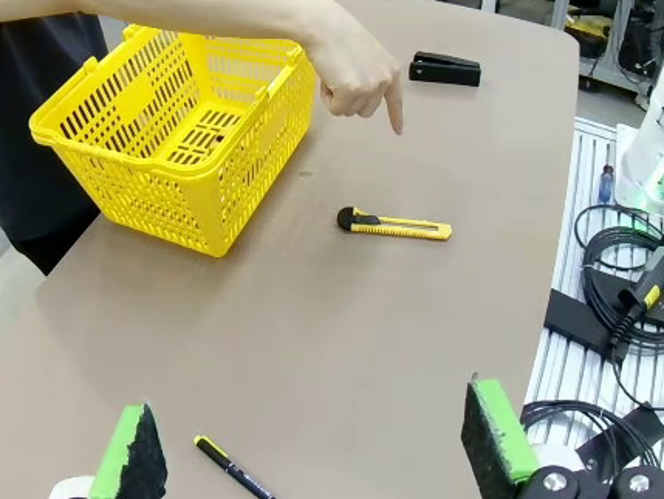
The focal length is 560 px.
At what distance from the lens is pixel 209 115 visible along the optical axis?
2.790 ft

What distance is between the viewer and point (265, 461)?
1.736 ft

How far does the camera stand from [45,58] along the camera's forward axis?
0.688 m

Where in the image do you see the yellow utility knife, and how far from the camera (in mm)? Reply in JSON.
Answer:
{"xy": [397, 225], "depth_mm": 701}

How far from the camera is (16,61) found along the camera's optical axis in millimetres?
640

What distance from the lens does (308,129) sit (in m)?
0.835

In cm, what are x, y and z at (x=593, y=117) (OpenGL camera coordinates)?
(110.5, 53.9, -213.1)

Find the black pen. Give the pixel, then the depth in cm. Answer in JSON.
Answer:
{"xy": [243, 479], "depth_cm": 50.8}

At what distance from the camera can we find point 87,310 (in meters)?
0.639

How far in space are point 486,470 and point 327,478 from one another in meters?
0.439

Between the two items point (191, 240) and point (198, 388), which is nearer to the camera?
point (198, 388)

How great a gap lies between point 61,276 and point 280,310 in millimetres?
297

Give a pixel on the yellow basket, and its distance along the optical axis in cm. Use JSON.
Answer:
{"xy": [201, 203], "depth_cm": 57.5}

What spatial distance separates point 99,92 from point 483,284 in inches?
21.27

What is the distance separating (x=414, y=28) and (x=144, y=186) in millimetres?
670

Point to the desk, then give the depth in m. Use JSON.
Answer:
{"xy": [401, 351], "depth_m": 0.604}

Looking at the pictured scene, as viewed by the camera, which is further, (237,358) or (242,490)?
(237,358)

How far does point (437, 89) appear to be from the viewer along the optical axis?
2.927ft

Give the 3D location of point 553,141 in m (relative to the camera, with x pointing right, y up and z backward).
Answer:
(0.345, 0.162, -0.812)

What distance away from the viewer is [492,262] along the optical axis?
2.213 feet
